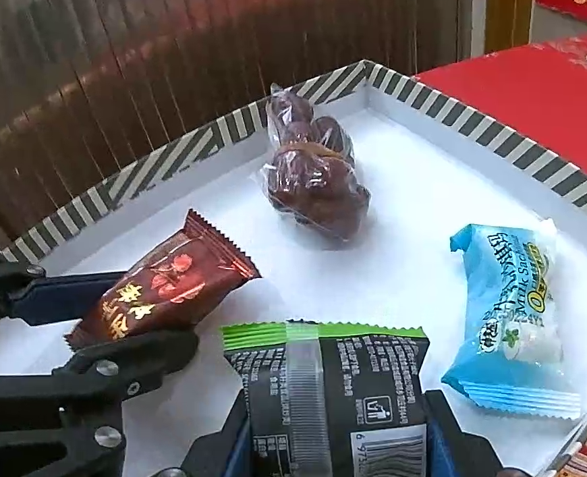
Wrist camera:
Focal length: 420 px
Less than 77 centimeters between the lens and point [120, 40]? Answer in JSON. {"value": true}
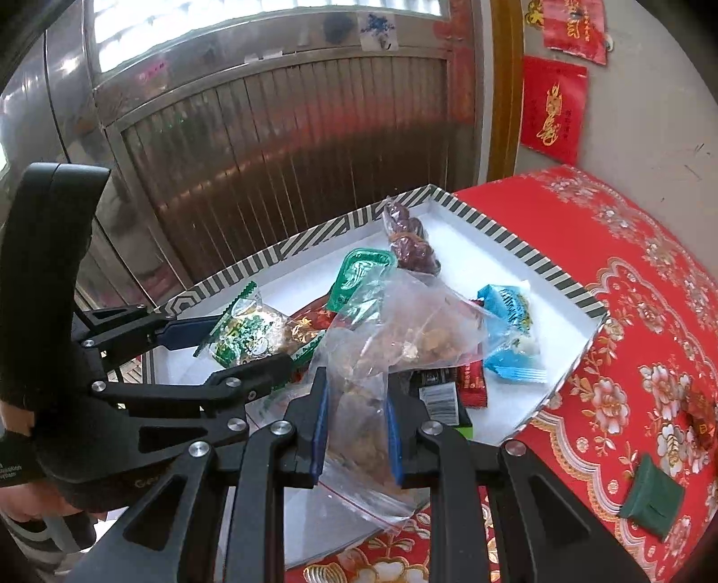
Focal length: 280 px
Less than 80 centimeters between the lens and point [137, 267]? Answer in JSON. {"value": true}
